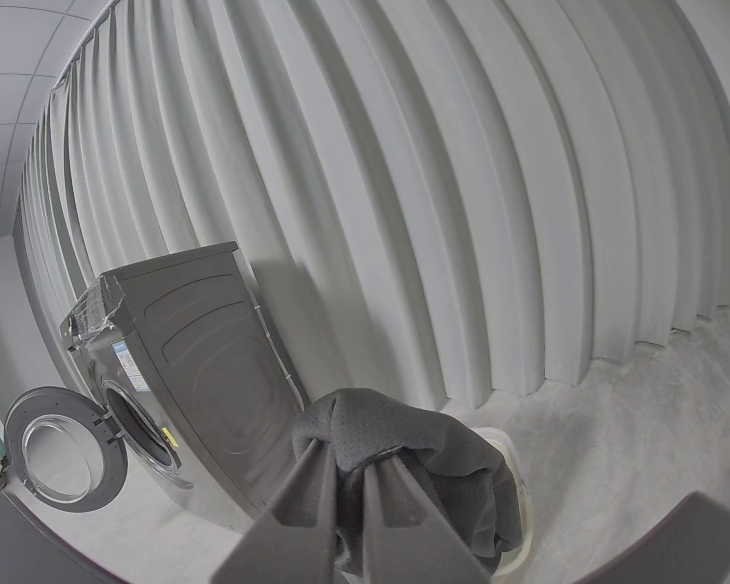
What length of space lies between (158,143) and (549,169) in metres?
1.518

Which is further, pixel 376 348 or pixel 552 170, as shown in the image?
pixel 376 348

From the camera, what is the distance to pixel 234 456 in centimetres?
47.9

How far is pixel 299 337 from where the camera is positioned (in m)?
0.915

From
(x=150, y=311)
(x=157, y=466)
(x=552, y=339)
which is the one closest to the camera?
(x=150, y=311)

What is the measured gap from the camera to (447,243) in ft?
2.334

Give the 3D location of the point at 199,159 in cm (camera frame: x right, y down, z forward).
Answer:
(-65.3, -54.1, 80.7)

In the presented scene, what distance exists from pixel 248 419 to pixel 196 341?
0.246m

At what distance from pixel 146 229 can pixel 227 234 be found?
495 millimetres

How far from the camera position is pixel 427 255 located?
30.52 inches

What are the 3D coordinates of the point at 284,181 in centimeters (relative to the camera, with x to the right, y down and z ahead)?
(-25.1, -35.2, 73.4)

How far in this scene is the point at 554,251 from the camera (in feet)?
2.274

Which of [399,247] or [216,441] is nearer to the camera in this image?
[216,441]

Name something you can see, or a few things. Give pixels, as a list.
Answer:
- dark garment (420, 460)

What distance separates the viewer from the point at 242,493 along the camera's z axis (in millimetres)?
456

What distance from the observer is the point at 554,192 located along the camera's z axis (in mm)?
629

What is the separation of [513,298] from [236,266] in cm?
85.2

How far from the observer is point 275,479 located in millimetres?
568
